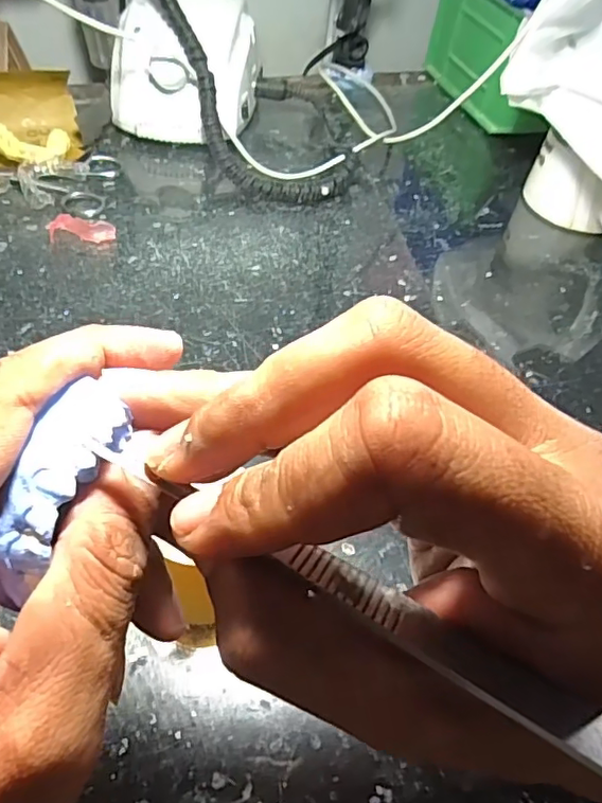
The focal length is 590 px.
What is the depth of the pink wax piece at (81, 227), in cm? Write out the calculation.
Opposite edges: (46, 227), (116, 231)
Physical size ~ 4.5 cm
Size in the image = sqrt((116 - 46)**2 + (231 - 227)**2) = 70 px
Distance = focal length * physical size / size in the image = 590 * 4.5 / 70 = 37.9 cm
